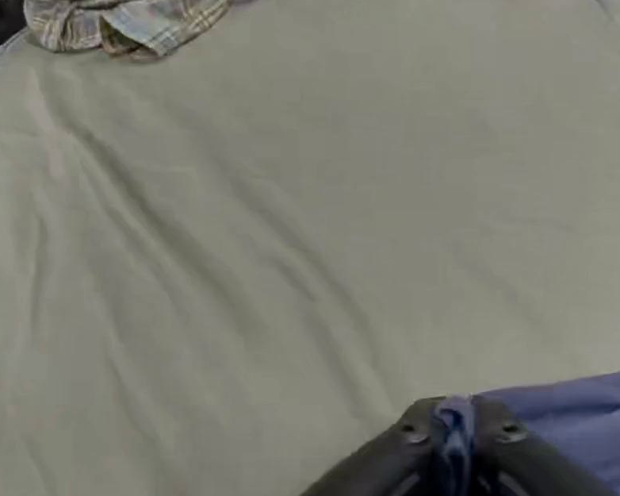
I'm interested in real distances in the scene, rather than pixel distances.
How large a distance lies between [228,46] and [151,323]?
1.129 feet

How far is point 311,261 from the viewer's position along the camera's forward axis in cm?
26.2

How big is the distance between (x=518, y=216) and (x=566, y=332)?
88mm

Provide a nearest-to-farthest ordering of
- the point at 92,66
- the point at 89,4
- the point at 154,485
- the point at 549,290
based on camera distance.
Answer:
1. the point at 154,485
2. the point at 549,290
3. the point at 92,66
4. the point at 89,4

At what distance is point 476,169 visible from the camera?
29.7cm

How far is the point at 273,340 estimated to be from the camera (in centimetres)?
23.2

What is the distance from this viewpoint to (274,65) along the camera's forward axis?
429mm

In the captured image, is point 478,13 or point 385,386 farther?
point 478,13

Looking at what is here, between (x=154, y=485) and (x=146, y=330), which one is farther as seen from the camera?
(x=146, y=330)

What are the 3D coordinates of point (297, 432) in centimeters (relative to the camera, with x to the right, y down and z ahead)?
(-0.9, 8.4, 20.0)

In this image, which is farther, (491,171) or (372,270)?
(491,171)

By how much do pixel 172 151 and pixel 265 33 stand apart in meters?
0.226

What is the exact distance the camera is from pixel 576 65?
39.3cm

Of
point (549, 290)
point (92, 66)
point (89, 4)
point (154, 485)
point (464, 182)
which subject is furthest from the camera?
point (89, 4)

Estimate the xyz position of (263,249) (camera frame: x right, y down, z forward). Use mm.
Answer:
(-28, 1, 272)

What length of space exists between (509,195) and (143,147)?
28.5 centimetres

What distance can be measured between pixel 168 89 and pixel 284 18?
0.639 feet

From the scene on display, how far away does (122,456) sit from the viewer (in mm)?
201

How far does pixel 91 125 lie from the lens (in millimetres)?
390

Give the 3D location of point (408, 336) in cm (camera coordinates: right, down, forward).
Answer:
(4.8, 4.5, 22.3)

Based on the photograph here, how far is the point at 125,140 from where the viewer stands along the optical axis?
0.366 metres

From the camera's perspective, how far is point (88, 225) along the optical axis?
0.996 ft

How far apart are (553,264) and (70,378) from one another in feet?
0.927
